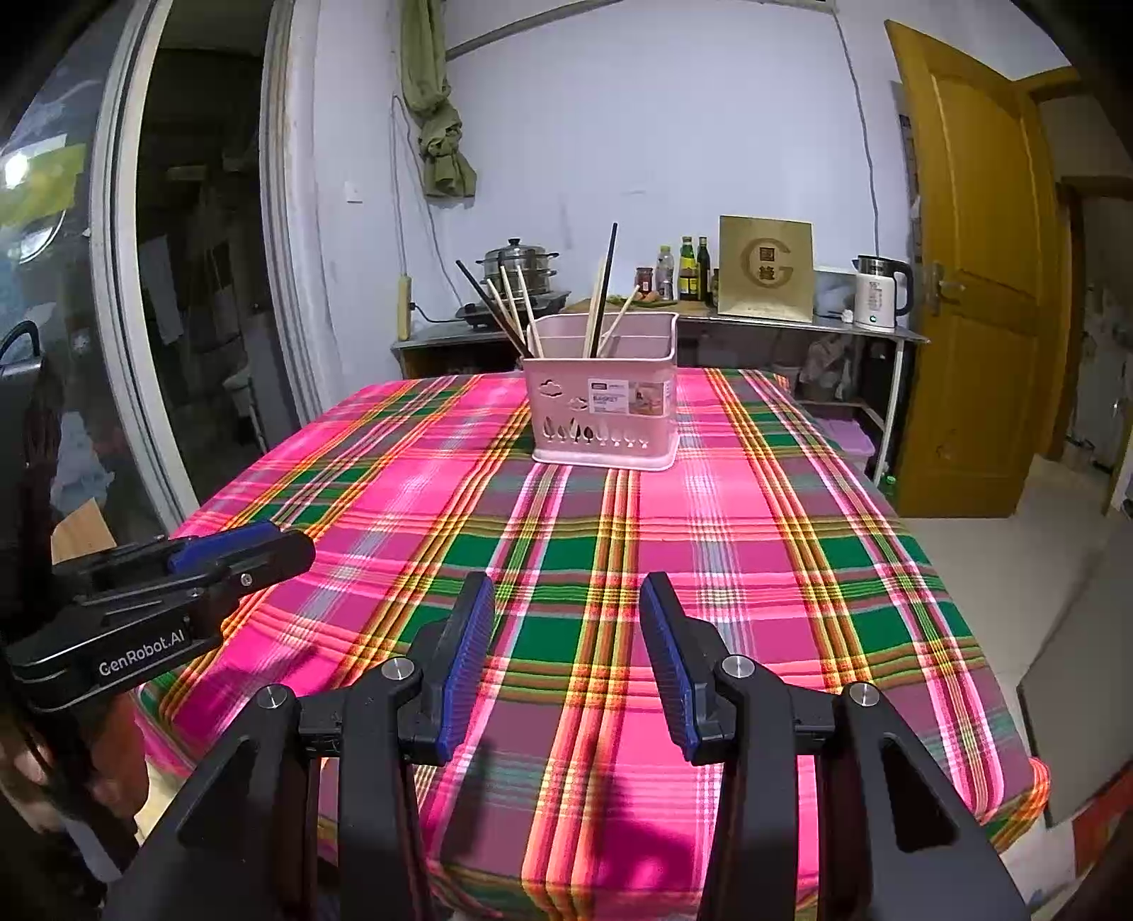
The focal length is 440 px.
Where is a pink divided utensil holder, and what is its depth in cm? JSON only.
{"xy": [607, 411], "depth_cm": 40.6}
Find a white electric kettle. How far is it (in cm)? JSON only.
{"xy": [875, 302], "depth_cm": 98.9}
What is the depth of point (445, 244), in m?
1.669
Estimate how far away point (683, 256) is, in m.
1.463
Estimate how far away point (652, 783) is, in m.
0.157
